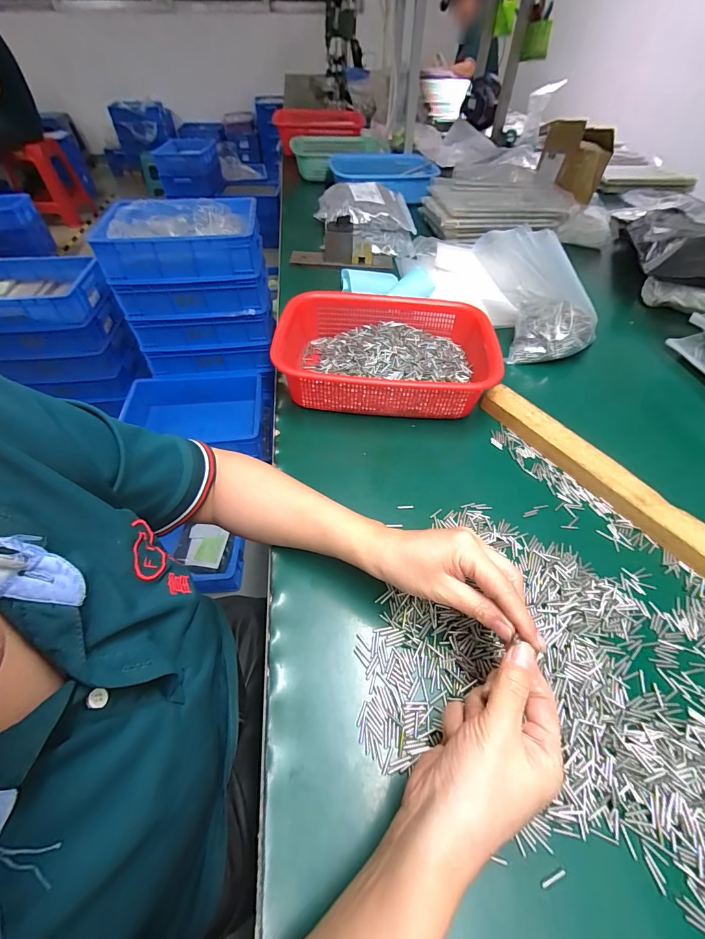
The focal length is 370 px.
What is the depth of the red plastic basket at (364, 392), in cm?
53.5
